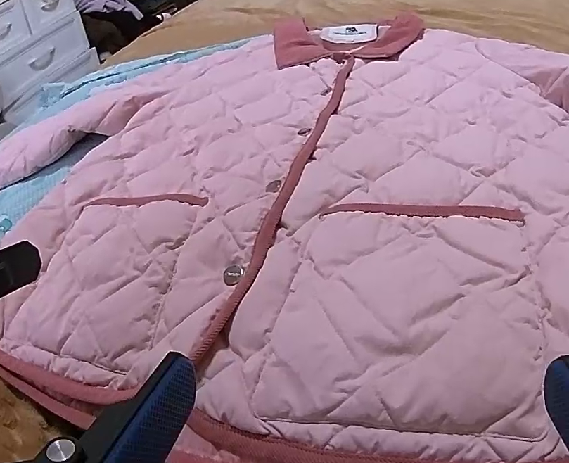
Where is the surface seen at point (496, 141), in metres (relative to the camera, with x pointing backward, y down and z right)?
(-0.332, -0.079, 0.178)

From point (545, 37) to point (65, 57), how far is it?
1.756 meters

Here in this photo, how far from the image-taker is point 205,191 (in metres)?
0.371

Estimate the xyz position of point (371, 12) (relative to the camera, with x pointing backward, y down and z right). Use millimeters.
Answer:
(-801, -456, 161)

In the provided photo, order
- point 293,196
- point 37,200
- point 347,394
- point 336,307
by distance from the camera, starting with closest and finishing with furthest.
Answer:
point 347,394 < point 336,307 < point 293,196 < point 37,200

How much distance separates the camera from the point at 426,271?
23.9 centimetres

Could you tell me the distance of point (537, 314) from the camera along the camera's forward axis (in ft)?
0.639

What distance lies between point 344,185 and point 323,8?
74.3 centimetres

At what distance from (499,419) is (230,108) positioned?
45.7 centimetres

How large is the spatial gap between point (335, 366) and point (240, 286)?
0.311 ft

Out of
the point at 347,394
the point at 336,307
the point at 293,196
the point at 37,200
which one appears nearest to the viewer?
the point at 347,394

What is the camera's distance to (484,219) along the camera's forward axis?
26.3 cm

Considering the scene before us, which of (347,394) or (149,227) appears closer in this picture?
(347,394)

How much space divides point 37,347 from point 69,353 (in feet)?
0.119

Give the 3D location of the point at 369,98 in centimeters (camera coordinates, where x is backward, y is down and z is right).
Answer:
(-46.1, -15.0, 9.1)

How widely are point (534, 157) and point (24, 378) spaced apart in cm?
43.1

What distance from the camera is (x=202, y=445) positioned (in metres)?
0.217

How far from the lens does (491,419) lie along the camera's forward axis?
16.6cm

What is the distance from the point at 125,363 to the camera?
258 millimetres

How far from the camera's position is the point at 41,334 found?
0.287 m

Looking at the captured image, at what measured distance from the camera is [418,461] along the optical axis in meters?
0.171

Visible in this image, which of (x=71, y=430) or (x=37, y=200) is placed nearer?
(x=71, y=430)

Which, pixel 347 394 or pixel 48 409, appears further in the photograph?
pixel 48 409
